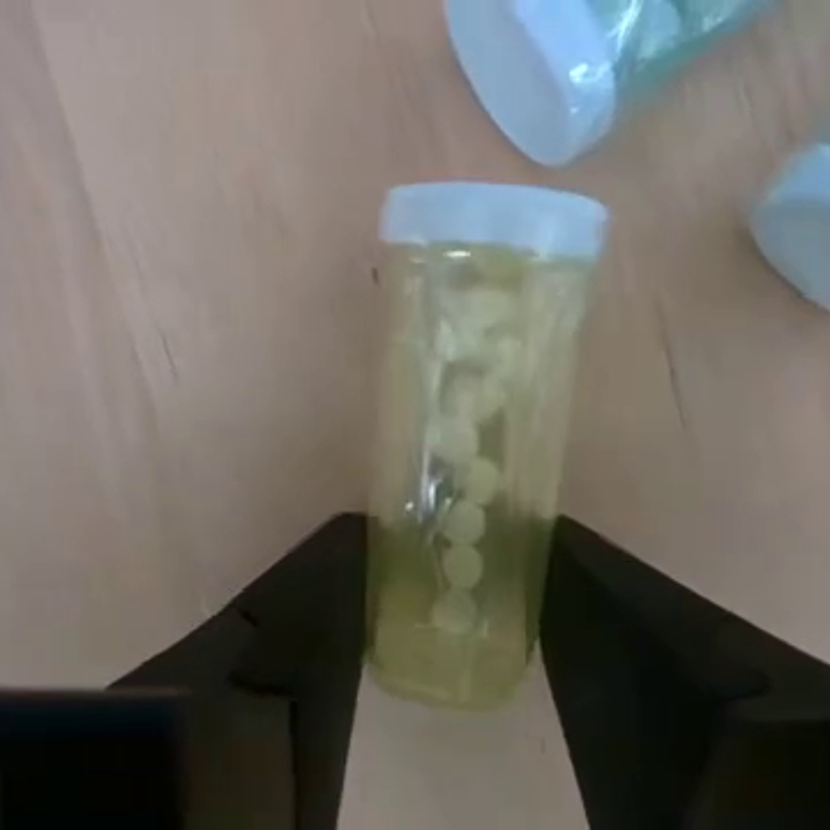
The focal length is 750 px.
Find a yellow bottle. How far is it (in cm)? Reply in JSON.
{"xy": [464, 450], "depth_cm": 8.9}
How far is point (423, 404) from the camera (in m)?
0.090
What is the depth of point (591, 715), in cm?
8.1
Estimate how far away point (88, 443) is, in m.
0.113
